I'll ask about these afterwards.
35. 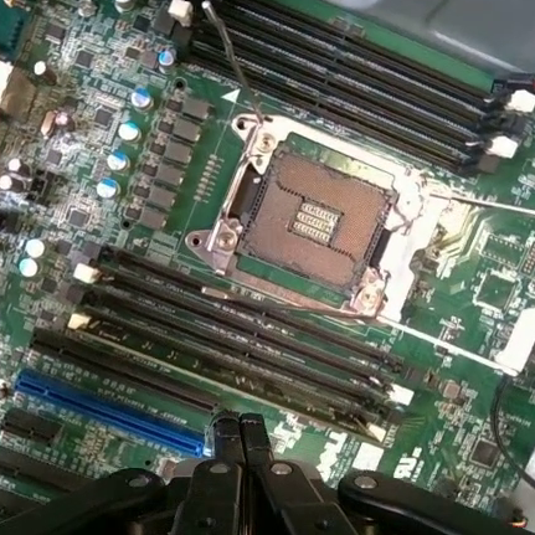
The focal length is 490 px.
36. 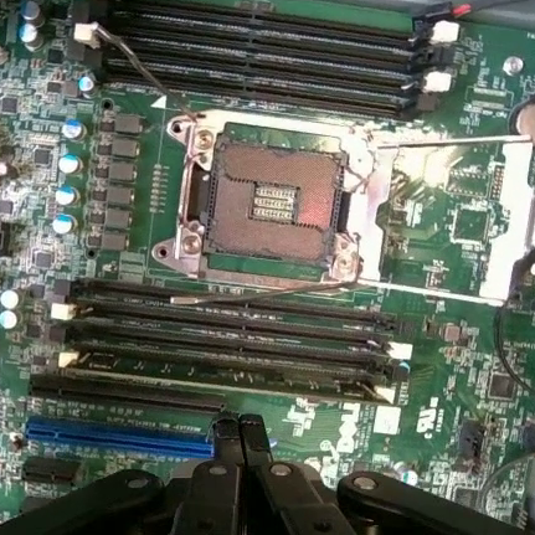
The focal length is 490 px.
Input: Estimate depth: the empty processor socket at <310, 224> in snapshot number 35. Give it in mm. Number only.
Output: 221
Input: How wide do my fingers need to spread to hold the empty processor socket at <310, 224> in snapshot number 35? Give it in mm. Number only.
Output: 57
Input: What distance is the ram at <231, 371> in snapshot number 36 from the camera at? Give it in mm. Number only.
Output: 218
